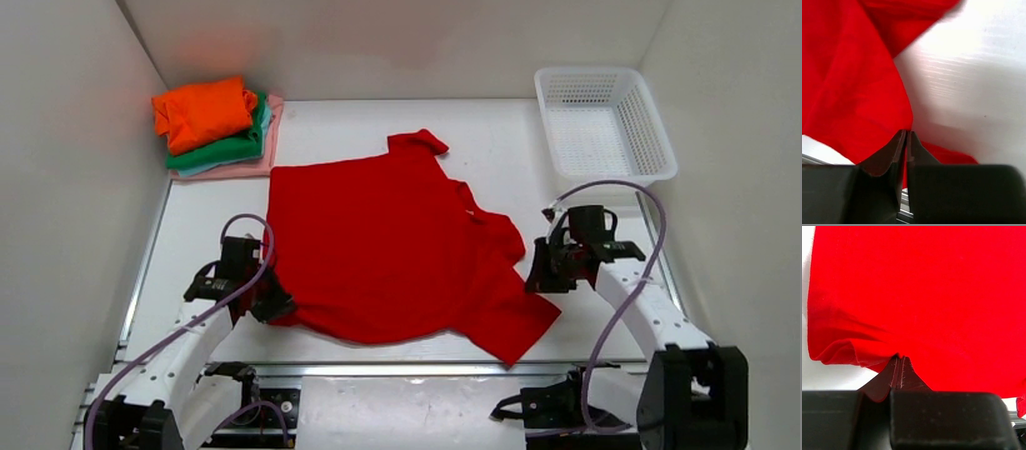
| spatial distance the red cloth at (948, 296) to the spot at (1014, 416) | 433mm. |
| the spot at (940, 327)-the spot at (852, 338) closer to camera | The spot at (852, 338). |
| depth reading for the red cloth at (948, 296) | 176mm. |
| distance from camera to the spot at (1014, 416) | 465mm. |
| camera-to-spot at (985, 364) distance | 266mm. |
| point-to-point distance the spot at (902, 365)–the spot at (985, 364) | 185mm. |
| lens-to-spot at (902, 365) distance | 120mm. |
